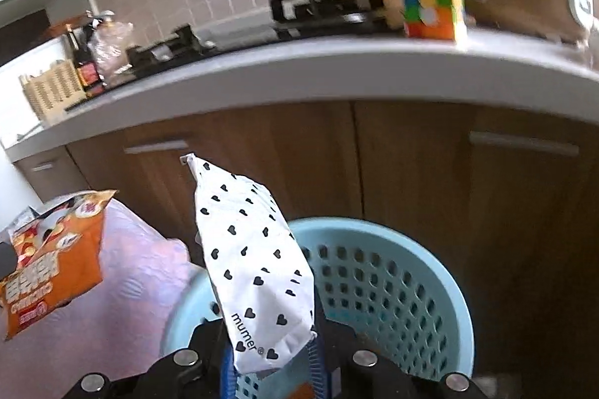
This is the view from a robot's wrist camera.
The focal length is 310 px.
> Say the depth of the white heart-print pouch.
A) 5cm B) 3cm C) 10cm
C) 10cm
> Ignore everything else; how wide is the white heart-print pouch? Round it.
3cm
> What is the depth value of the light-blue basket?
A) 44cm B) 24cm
B) 24cm
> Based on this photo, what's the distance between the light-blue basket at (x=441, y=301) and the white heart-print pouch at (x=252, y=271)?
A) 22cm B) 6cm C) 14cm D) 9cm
A) 22cm
